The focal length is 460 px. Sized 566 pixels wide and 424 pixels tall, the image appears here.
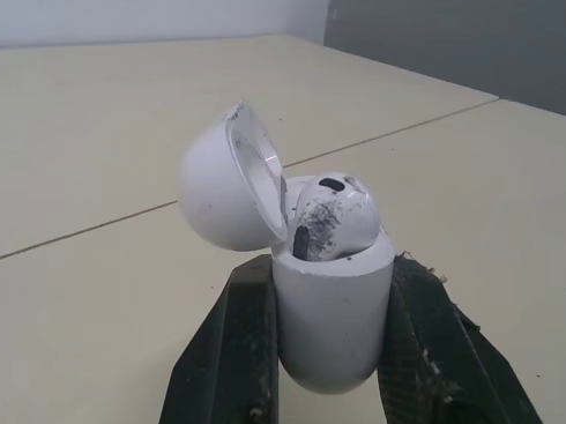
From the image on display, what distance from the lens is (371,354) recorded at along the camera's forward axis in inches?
2.98

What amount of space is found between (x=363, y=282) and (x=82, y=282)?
157mm

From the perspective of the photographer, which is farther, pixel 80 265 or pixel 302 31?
pixel 302 31

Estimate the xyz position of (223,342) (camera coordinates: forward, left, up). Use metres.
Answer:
(0.064, 0.008, -0.019)

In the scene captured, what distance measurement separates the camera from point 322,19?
0.885 meters

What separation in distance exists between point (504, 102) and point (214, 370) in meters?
0.610

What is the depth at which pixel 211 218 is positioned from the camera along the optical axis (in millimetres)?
69

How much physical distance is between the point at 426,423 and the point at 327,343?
1.9 cm

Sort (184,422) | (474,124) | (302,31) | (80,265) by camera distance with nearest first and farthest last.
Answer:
(184,422), (80,265), (474,124), (302,31)

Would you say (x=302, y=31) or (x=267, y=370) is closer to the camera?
(x=267, y=370)

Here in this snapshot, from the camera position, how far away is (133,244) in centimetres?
21.8

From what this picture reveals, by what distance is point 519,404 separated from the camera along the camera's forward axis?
5.9 cm

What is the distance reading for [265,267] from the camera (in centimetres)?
7.8

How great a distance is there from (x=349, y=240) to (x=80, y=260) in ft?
0.548

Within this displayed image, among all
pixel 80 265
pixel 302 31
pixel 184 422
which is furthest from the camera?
pixel 302 31

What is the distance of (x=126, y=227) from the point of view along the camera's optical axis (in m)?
0.229

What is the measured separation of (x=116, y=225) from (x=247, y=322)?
18.1cm

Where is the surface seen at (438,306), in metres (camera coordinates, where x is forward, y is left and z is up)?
(0.069, -0.024, -0.015)

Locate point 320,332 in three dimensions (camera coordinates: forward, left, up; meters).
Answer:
(0.072, -0.006, -0.019)

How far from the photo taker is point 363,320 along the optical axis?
72mm

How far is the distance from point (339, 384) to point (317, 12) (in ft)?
2.928

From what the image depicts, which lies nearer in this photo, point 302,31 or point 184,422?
point 184,422

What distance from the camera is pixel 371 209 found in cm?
7.3
